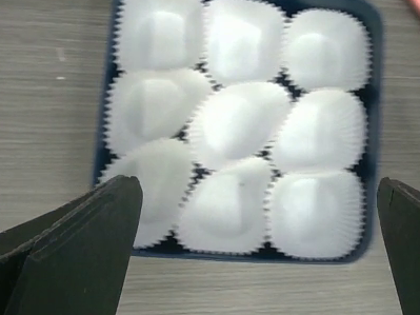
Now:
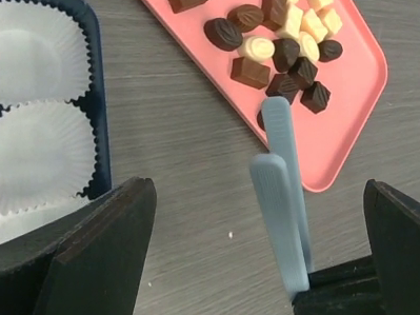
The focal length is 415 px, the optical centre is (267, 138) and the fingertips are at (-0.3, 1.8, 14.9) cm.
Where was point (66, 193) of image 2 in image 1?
[336, 167]
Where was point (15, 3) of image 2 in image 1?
[320, 11]
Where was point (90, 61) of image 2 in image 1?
[371, 59]
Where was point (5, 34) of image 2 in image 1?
[307, 36]
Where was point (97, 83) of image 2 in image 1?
[375, 78]
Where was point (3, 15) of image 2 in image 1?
[309, 21]
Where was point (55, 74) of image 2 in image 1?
[336, 69]
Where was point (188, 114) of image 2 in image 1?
out of view
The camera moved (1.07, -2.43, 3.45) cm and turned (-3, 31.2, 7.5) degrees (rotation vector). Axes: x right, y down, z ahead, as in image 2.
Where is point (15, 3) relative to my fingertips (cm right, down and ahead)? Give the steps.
In image 1: (320, 11)
Lens distortion: too large to triangulate
Depth: about 23.9 cm
Right of the camera: about -14.7 cm
Down from the camera: about -7.9 cm
Offset = (right, down, depth) - fingertips = (-14.7, -7.9, 23.9) - (-0.3, 1.8, 14.9) = (-14.4, -9.7, 9.0) cm
Is that point where the fingertips would close? no
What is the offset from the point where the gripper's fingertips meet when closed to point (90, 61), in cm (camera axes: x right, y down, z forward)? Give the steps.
In image 1: (371, 59)
Lens distortion: small
Corrected for the turn = (371, 59) rotated by (3, -31.2, -7.5) degrees = (126, 36)
Parallax in x = 126 - 90 = 36 px
Pixels from centre = 126 - 267 = -141 px
Depth = (focal length * move right - pixels from centre * move ahead) / parallax = (415 * 1.07 - (-141) * 3.45) / 36 = (444.05 - (-486.45)) / 36 = 930.5 / 36 = 25.8 cm
Right of the camera = (x - centre x) * depth / focal length = (90 - 267) * 25.8 / 415 = -11.0 cm
Down from the camera = (y - centre y) * depth / focal length = (61 - 138) * 25.8 / 415 = -4.8 cm
Offset = (right, down, depth) - fingertips = (-11.0, -4.8, 25.8) - (-0.3, 1.8, 14.9) = (-10.7, -6.6, 10.9) cm
Is that point where the fingertips would close? no
